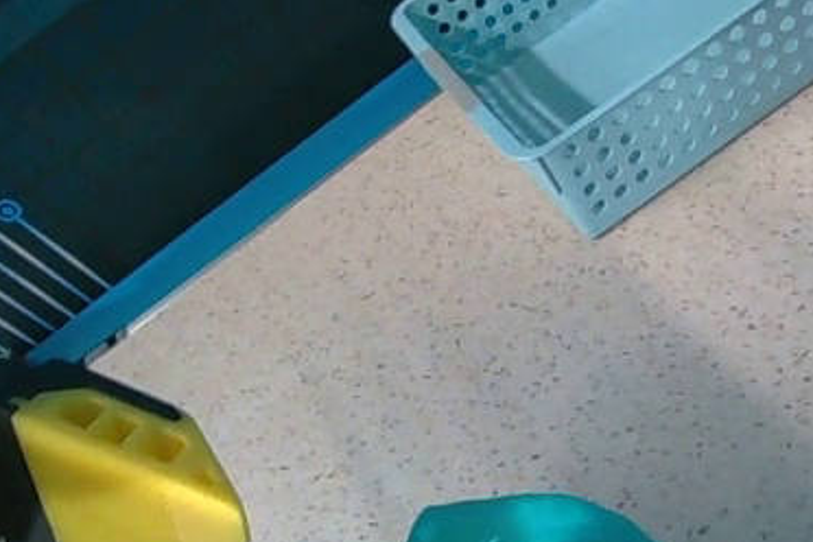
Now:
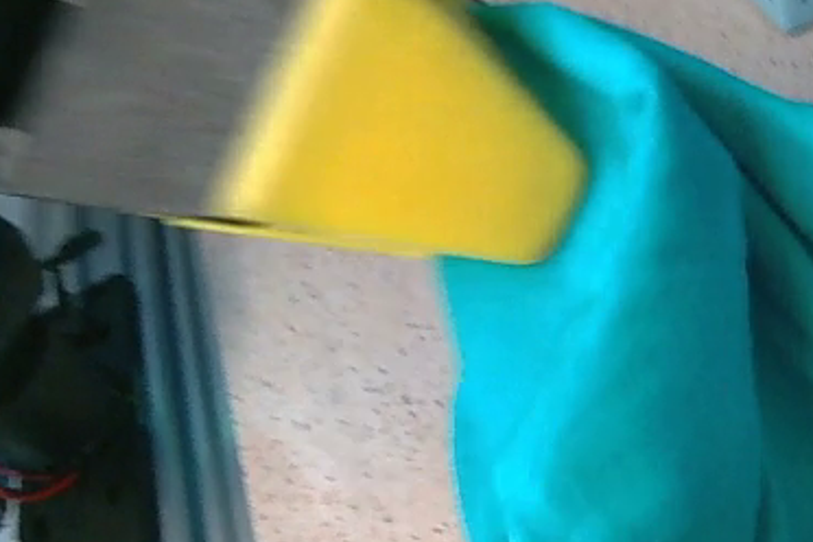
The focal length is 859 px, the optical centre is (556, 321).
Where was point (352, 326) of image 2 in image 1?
out of view
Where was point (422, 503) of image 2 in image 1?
out of view
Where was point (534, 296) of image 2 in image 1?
moved
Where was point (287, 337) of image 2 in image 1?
out of view
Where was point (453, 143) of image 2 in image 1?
out of view
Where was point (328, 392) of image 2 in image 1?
out of view
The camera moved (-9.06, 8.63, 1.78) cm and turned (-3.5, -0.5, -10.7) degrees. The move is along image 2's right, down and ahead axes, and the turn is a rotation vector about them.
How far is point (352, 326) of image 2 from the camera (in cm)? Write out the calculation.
Same point in image 1: out of view, so can't triangulate
Estimated depth ≈ 44.1 cm
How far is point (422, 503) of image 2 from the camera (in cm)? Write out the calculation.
Same point in image 1: out of view, so can't triangulate
Estimated depth ≈ 37.2 cm
